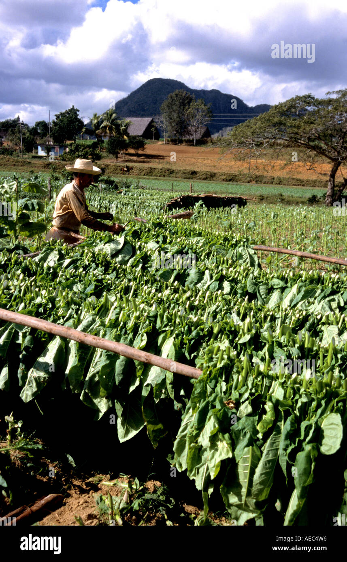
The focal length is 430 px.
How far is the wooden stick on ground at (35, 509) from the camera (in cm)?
273.2
